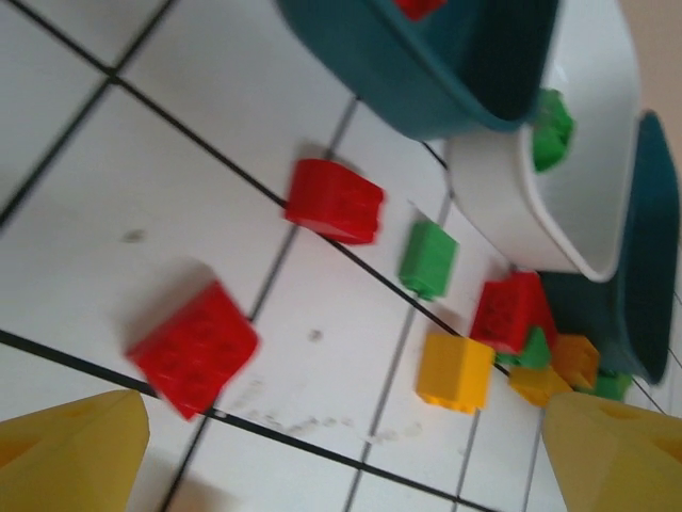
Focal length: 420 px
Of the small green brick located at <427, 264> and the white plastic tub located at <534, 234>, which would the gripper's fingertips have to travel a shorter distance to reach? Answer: The small green brick.
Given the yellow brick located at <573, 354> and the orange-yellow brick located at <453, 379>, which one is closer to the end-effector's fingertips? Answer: The orange-yellow brick.
